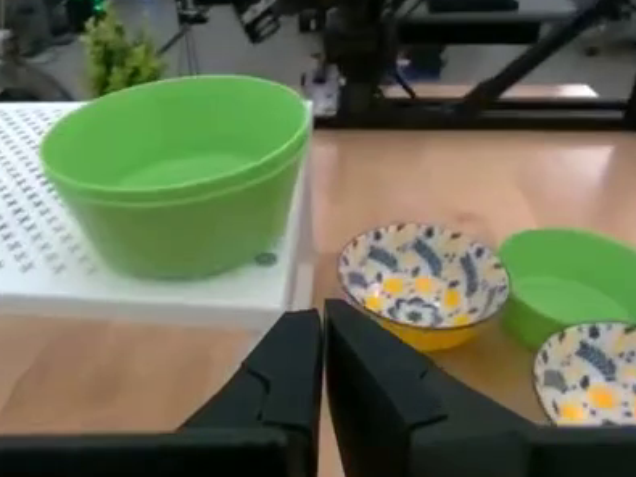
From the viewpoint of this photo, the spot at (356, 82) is 28.0 in away.
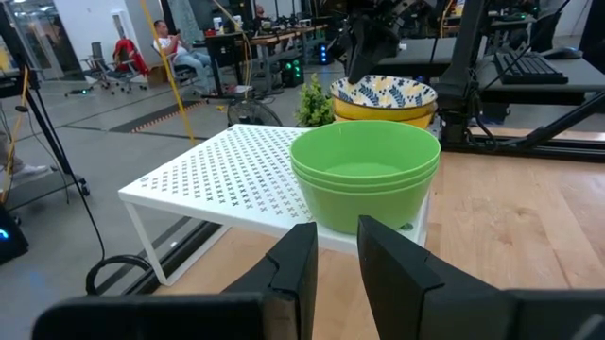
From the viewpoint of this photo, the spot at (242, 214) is 11.3 in away.
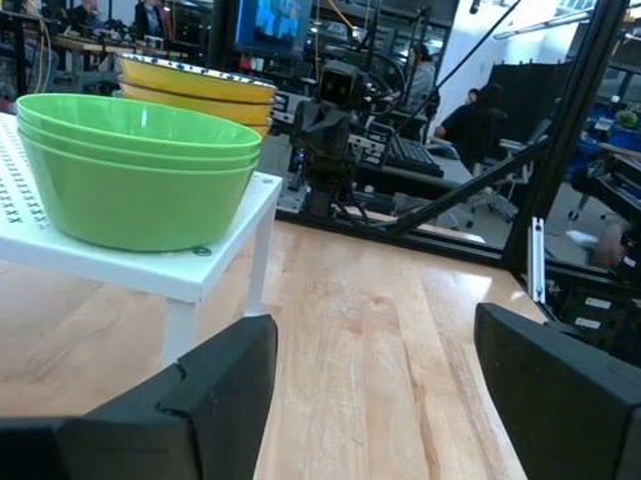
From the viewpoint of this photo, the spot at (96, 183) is 7.6 in away.
